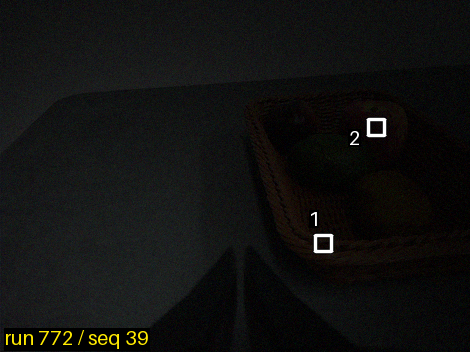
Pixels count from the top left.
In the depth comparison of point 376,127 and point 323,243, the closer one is point 323,243.
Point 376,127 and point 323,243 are eighteen centimetres apart.
